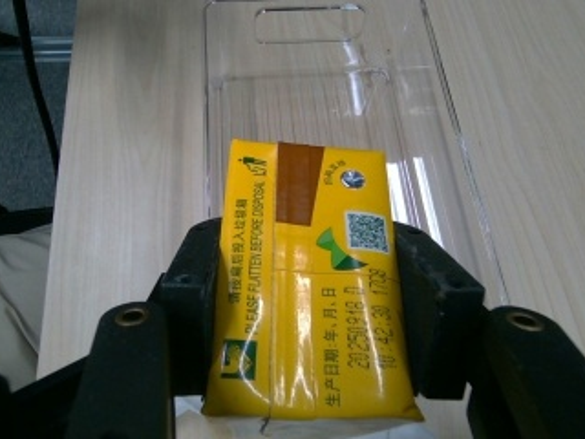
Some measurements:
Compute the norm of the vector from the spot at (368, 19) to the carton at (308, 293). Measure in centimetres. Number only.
36.7

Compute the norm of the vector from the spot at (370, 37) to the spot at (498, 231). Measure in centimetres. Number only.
20.5

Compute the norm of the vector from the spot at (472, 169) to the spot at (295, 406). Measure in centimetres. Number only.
30.0

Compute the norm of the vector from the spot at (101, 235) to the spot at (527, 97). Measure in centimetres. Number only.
37.0

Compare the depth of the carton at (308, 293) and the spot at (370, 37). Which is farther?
spot at (370, 37)

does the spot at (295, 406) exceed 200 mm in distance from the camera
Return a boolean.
False

